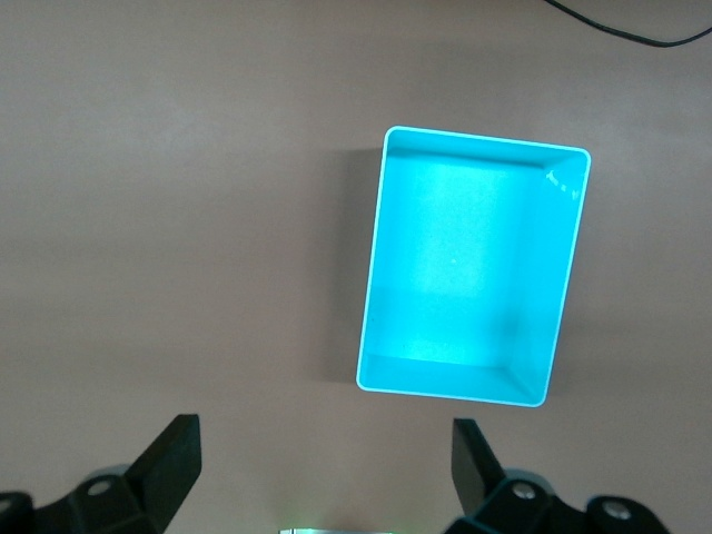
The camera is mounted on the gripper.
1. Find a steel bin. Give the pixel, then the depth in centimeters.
I can't tell, because I don't see any steel bin.
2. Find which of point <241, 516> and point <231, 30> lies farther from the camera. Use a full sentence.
Given point <241, 516> and point <231, 30>, the farther one from the lens is point <241, 516>.
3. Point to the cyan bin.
<468, 255>
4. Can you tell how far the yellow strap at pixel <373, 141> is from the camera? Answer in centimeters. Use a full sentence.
I don't see a yellow strap.
